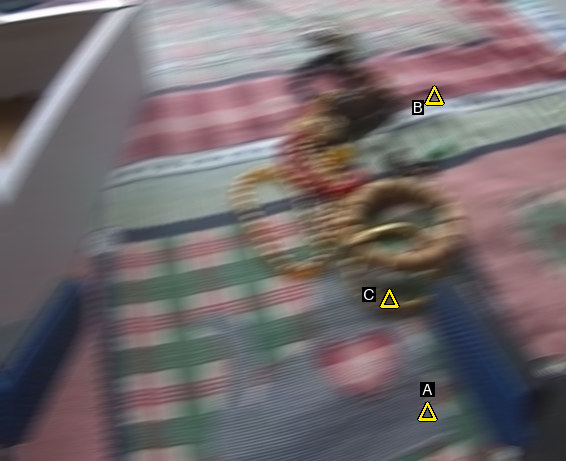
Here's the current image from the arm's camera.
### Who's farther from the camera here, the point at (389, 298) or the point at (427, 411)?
The point at (389, 298)

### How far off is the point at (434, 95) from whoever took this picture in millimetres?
369 mm

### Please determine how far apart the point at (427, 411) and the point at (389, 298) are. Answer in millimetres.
79 mm

